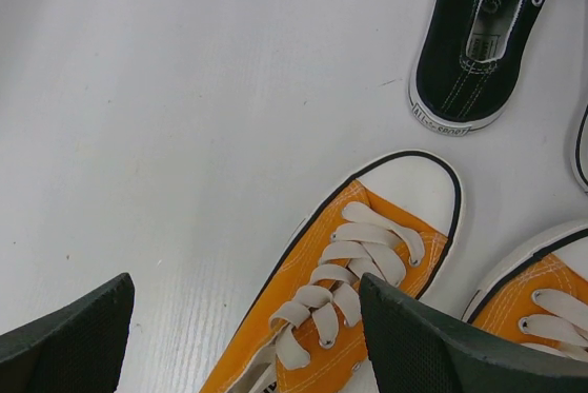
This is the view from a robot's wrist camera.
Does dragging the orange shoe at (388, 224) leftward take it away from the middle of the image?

no

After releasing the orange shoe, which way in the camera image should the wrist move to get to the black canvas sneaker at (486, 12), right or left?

right

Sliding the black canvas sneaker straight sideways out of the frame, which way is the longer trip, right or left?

left

